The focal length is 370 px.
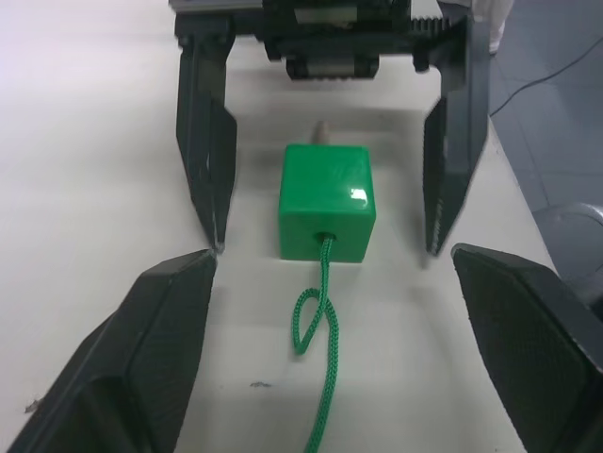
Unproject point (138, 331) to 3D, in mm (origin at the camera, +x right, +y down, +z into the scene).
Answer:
(-27, 18, 61)

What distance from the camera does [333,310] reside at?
117 mm

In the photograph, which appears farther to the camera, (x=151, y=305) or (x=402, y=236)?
(x=402, y=236)

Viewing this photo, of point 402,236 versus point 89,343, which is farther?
point 402,236

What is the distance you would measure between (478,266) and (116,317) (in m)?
0.078

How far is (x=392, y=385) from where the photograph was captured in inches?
4.08

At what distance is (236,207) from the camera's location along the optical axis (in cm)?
14.2

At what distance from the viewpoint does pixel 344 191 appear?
0.368 feet

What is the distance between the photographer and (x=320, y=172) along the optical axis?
116 millimetres

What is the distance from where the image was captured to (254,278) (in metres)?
0.125

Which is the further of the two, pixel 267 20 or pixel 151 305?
pixel 267 20

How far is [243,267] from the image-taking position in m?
0.128

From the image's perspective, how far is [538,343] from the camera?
6.5 cm

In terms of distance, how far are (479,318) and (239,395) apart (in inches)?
2.63

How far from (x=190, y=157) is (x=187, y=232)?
0.096 feet

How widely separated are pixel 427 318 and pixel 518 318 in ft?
0.155

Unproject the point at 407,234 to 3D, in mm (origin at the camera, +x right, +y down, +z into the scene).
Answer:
(39, 3, 135)

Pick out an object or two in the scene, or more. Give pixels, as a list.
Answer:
- green lace (332, 332)
